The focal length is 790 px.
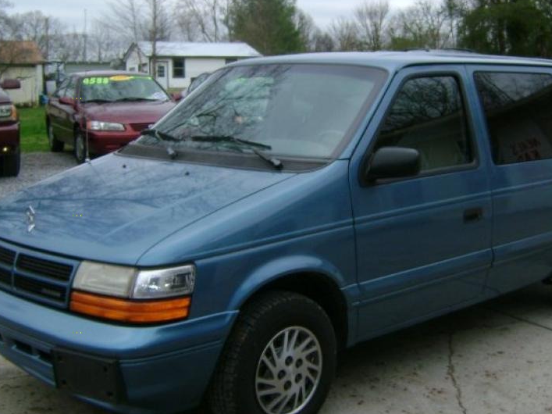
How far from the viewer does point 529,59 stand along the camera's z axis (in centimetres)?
544

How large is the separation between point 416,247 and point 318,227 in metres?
0.76

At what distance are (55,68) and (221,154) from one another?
190 ft

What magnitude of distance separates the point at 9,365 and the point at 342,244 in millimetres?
2157

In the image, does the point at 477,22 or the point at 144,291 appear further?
the point at 477,22

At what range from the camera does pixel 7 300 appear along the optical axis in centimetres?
363

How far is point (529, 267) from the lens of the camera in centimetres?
513

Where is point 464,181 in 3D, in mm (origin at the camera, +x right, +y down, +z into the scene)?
(1087, -147, 4532)

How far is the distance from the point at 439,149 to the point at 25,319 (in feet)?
7.88

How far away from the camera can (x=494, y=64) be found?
16.3 feet

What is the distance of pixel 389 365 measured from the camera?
4.71 metres

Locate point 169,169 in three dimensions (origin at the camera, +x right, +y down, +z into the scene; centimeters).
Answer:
(-56, -19, 416)

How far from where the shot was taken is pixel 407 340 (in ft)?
17.0

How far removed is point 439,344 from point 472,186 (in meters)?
1.14

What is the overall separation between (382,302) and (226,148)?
116 centimetres

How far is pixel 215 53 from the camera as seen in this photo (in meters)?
61.2

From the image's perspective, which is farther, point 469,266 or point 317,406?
point 469,266

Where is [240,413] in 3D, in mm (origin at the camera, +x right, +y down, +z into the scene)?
(-159, 914, 3478)

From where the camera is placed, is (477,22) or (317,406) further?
(477,22)

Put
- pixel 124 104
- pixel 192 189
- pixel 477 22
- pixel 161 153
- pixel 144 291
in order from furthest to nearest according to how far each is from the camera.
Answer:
pixel 477 22
pixel 124 104
pixel 161 153
pixel 192 189
pixel 144 291

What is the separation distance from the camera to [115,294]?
10.5 ft

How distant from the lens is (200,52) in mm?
61189

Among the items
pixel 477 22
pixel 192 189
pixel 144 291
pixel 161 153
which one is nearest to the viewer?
pixel 144 291
